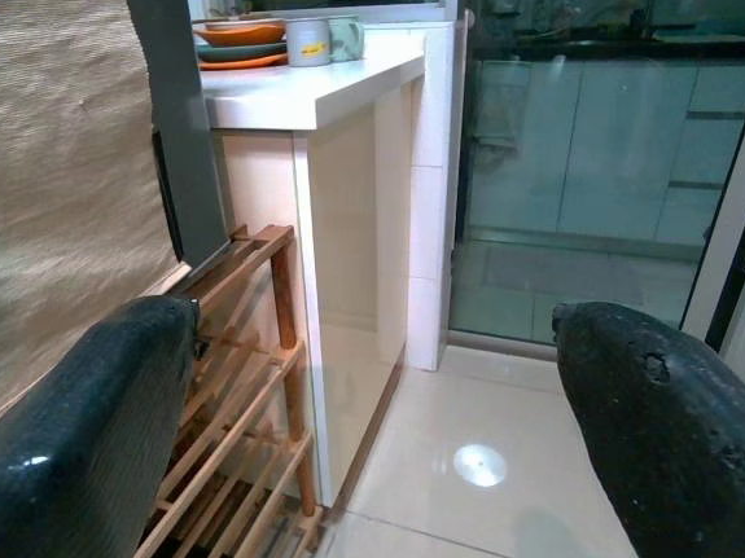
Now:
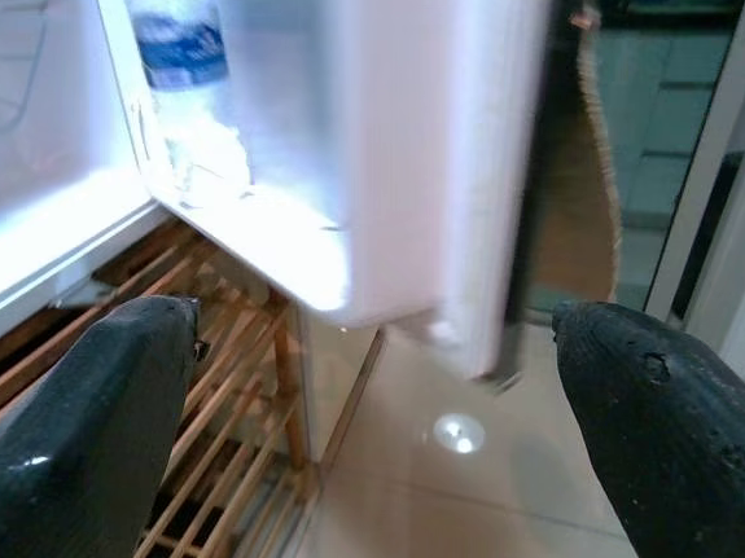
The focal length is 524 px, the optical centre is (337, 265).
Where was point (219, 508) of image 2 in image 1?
[228, 554]
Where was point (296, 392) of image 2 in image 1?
[307, 434]
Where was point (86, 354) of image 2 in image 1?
on the gripper
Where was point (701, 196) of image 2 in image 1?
[734, 228]
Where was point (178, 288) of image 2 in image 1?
hidden
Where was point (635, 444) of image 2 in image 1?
on the gripper
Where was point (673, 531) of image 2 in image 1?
on the gripper
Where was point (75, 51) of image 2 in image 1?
hidden
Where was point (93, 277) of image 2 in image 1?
hidden
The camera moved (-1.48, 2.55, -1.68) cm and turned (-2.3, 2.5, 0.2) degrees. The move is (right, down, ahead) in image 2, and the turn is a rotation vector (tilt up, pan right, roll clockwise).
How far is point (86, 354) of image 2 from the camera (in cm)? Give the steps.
Same point in image 1: it moves with the camera, so can't triangulate
Estimated depth ≈ 7.0 cm
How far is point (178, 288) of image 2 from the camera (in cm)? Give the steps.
Same point in image 1: hidden, so can't triangulate
Estimated depth ≈ 51.1 cm
